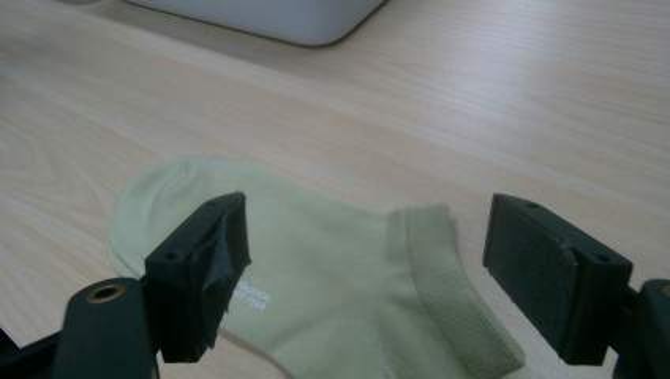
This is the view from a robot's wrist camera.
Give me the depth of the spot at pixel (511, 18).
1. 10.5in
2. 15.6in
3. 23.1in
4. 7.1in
1

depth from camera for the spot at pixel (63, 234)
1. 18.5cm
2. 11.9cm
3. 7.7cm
1

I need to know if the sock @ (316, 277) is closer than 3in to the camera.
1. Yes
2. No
2

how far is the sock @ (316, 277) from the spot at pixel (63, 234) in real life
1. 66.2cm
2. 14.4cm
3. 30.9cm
2

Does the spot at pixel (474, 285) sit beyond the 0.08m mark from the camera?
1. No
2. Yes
2

